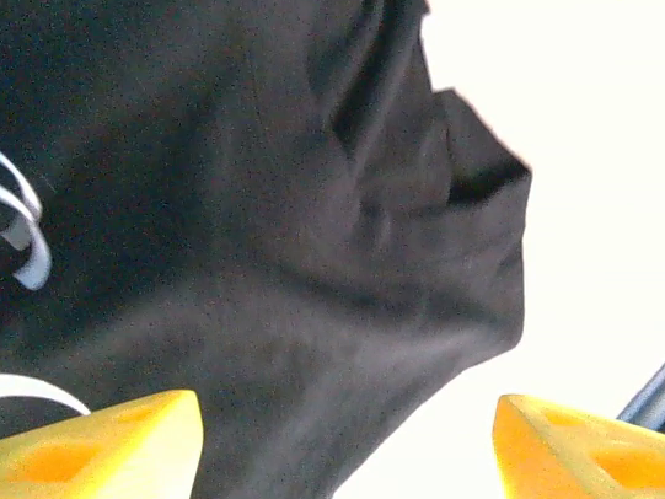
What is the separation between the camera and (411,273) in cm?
23.3

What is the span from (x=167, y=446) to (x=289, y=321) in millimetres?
109

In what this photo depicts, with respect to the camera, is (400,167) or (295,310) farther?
(400,167)

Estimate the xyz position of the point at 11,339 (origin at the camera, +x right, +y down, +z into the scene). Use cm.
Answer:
(-9.1, 2.6, 13.6)

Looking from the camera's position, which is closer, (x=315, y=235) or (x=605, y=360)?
(x=315, y=235)

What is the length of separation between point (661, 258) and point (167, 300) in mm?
461

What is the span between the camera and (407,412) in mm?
242

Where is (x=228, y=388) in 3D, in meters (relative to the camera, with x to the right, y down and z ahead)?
(-0.038, 0.050, 0.174)

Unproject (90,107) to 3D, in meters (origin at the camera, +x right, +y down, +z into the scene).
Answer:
(-0.073, -0.043, 0.143)

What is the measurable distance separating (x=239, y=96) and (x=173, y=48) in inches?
1.05

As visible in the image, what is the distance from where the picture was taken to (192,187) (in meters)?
0.164

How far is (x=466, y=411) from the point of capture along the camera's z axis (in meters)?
0.276

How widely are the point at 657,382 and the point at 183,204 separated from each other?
462 millimetres

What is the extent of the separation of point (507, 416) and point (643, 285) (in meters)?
0.412

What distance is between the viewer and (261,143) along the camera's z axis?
0.178 meters

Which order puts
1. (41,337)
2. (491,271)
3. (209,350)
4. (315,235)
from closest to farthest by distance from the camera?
(41,337)
(209,350)
(315,235)
(491,271)

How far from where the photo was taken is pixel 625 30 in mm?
405

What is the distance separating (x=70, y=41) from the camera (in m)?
0.138

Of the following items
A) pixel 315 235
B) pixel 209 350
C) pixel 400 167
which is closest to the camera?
pixel 209 350

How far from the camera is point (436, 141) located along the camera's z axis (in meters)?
0.253

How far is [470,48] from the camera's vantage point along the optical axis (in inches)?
11.16

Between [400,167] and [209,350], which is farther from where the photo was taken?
[400,167]
